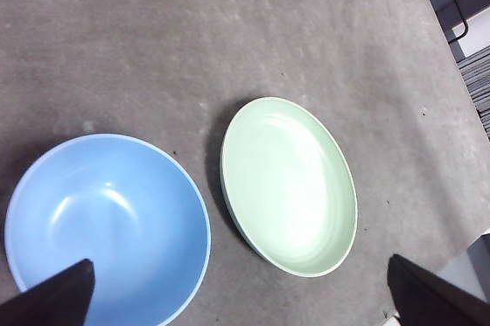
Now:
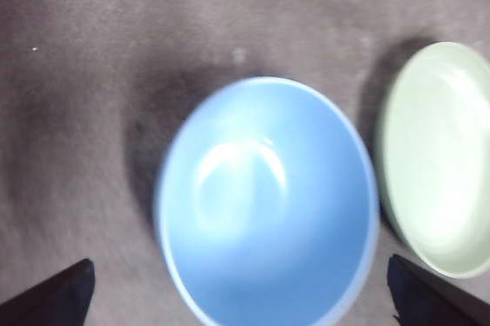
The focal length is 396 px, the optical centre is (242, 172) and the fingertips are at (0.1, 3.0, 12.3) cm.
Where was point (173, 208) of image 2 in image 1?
[24, 248]
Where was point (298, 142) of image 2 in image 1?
[141, 184]
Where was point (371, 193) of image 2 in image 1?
[206, 215]
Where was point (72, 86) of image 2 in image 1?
out of view
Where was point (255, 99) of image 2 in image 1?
[91, 152]
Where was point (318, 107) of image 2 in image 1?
[148, 153]
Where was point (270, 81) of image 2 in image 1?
[102, 137]
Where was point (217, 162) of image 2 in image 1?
[67, 208]
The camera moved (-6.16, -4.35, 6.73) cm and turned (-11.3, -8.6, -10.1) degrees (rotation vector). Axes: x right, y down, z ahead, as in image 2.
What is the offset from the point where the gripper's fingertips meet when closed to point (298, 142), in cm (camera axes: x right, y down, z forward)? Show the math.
Match in image 1: (141, 184)
Lens distortion: small
Corrected for the turn = (141, 184) rotated by (11.3, 8.6, 10.1) degrees = (207, 94)
Disparity in x = 207 - 298 = -91 px
Pixels from centre = 207 - 242 = -35 px
Depth = (focal length * move right - pixels from centre * move ahead) / disparity = (396 * (-6.16) - (-35) * 6.73) / (-91) = (-2439.36 - (-235.55)) / (-91) = -2203.81 / (-91) = 24.2 cm
Right of the camera = (x - centre x) * depth / focal length = (298 - 242) * 24.2 / 396 = 3.4 cm
Down from the camera = (y - centre y) * depth / focal length = (142 - 172) * 24.2 / 396 = -1.8 cm
From the fingertips = (right, down, depth) - fingertips = (3.4, -1.8, 24.2) - (0.1, 3.0, 12.3) = (3.3, -4.8, 11.9) cm
If I closed now, would that point be between the fingertips? no
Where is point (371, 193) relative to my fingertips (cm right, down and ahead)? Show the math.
Match in image 1: (206, 215)
Lens distortion: small
Corrected for the turn = (206, 215) rotated by (11.3, 8.6, 10.1) degrees = (265, 135)
Disparity in x = 265 - 371 = -106 px
Pixels from centre = 265 - 242 = 23 px
Depth = (focal length * move right - pixels from centre * move ahead) / disparity = (396 * (-6.16) - 23 * 6.73) / (-106) = (-2439.36 - 154.79) / (-106) = -2594.15 / (-106) = 24.5 cm
Right of the camera = (x - centre x) * depth / focal length = (371 - 242) * 24.5 / 396 = 8.0 cm
Down from the camera = (y - centre y) * depth / focal length = (193 - 172) * 24.5 / 396 = 1.3 cm
From the fingertips = (right, down, depth) - fingertips = (8.0, 1.3, 24.5) - (0.1, 3.0, 12.3) = (7.9, -1.7, 12.2) cm
If I closed now, would that point be between the fingertips? no
